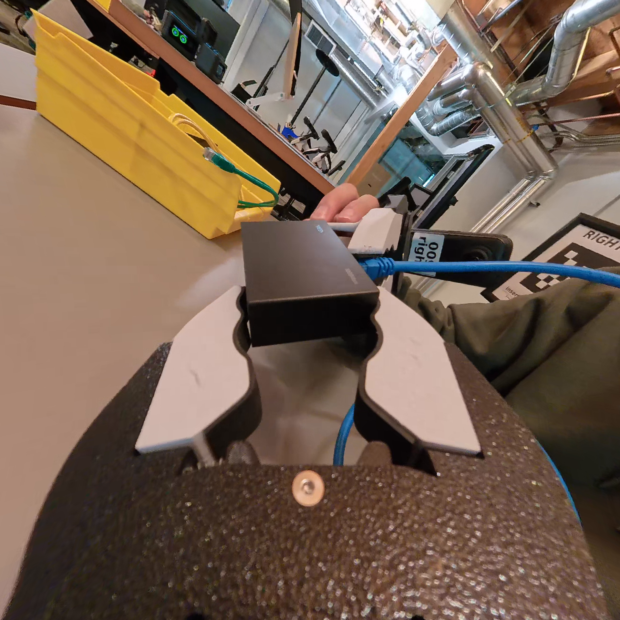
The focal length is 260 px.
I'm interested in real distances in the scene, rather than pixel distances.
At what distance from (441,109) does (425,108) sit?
15.86 inches

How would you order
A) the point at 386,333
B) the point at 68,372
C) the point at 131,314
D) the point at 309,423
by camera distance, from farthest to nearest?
the point at 309,423, the point at 131,314, the point at 68,372, the point at 386,333

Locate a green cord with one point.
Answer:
(234,171)

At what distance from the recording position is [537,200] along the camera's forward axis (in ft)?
10.713

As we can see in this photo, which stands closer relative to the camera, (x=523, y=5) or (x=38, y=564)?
(x=38, y=564)

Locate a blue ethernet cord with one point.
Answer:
(486, 268)

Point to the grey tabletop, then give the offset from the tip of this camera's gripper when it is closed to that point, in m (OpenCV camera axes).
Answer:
(84, 251), offset (-0.195, -0.040, 0.082)

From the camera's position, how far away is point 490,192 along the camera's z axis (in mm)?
3688

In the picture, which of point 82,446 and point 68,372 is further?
point 68,372

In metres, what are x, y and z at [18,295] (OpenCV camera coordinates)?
(-0.188, -0.009, 0.167)

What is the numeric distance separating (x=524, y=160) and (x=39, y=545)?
4.515 m

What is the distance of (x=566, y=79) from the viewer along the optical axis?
2.287 meters

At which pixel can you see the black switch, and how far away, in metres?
[303, 268], 0.116 metres

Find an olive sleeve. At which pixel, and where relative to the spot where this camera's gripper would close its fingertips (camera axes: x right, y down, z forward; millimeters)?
[503, 335], offset (277, 47, 229)

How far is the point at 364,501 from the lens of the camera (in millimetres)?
47

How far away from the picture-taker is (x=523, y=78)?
2965 mm

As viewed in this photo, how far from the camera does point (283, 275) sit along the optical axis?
11.1cm

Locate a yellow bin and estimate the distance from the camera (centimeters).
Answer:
(117,117), 32.2 centimeters

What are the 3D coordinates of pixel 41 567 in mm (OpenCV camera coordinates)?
(-44, 42, 43)

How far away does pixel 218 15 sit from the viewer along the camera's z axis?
4586 mm

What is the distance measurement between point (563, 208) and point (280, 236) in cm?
411.3

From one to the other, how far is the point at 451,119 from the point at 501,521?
5312mm

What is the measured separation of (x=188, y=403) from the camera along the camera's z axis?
69mm
